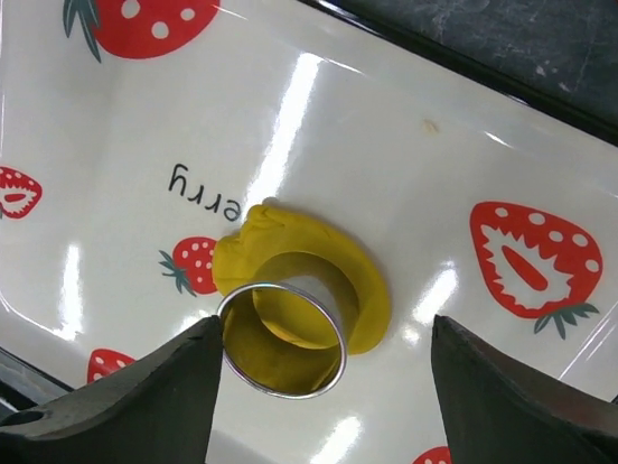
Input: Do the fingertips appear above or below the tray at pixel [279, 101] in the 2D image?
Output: Below.
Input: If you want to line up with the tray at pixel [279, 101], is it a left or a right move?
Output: Left.
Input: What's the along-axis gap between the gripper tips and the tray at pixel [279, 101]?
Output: 11.0 centimeters.
